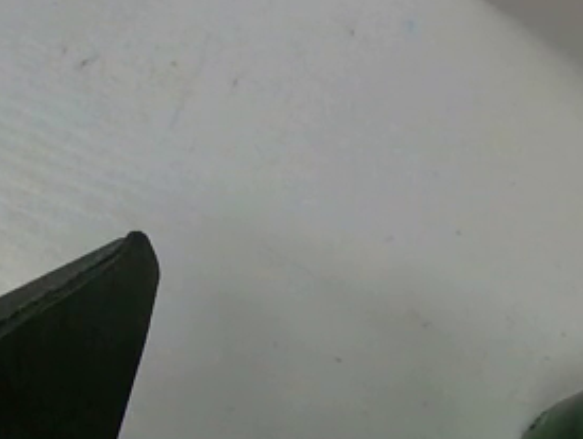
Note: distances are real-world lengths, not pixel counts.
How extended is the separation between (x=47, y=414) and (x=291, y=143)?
0.194 m

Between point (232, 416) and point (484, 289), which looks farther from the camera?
point (484, 289)

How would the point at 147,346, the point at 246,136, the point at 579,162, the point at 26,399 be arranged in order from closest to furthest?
1. the point at 26,399
2. the point at 147,346
3. the point at 246,136
4. the point at 579,162

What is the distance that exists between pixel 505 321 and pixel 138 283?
0.191 m

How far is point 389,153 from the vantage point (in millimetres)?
311

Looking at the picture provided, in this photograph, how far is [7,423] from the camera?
106mm

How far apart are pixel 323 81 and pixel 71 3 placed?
0.300ft

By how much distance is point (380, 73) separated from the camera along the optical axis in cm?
32.1

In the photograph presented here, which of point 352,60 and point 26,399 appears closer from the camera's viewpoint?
point 26,399

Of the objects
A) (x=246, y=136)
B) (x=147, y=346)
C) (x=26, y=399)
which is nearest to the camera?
(x=26, y=399)

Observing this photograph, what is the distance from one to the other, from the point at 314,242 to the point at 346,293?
0.021 metres

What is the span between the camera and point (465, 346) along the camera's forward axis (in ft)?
0.975

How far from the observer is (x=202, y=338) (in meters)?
0.271

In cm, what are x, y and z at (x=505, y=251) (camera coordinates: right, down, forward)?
(8.3, 1.2, 31.4)

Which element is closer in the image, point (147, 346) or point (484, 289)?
point (147, 346)

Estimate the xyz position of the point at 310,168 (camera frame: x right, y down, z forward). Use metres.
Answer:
(0.007, -0.018, 0.300)

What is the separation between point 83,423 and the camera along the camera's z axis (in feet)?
0.419

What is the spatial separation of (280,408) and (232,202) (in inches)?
2.74

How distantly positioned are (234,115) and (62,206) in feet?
0.215

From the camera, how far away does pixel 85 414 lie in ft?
0.421

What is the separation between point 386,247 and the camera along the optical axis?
30.0 cm

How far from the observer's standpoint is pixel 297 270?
287mm

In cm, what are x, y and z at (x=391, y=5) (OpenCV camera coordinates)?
(4.1, -8.7, 33.2)
